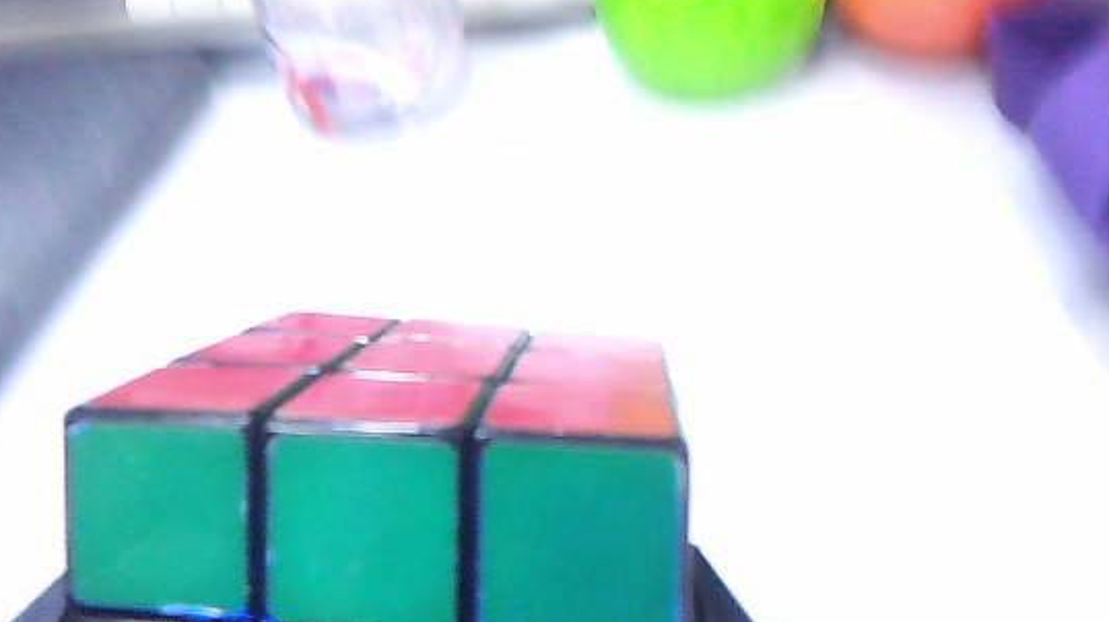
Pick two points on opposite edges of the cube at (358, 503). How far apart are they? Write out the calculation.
Physical size ≈ 1.8 cm
Edge pixels: (266, 498), (461, 509)
Size in the image = √((461 - 266)² + (509 - 498)²) = 195 px
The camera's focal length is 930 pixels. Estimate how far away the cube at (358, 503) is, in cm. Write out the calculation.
Depth = focal length · physical size / size in the image = 930 · 1.8 / 195 = 8.6 cm
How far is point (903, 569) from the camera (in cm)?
19.4
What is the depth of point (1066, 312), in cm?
24.4
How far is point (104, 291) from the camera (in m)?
0.32
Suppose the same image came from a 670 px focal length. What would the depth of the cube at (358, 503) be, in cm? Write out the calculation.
Depth = focal length · physical size / size in the image = 670 · 1.8 / 195 = 6.2 cm
